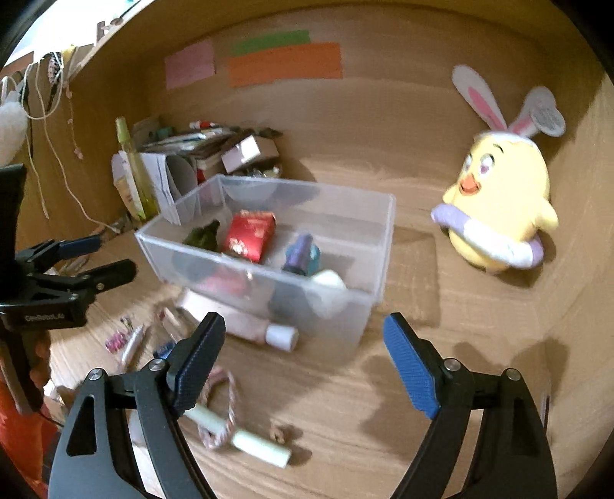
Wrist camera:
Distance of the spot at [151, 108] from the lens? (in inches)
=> 16.2 in
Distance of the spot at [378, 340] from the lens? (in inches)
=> 7.8 in
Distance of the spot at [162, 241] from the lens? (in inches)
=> 8.2 in
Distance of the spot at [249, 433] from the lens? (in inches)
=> 5.0 in
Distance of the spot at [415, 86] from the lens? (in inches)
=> 9.9 in
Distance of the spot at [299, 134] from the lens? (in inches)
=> 14.6 in
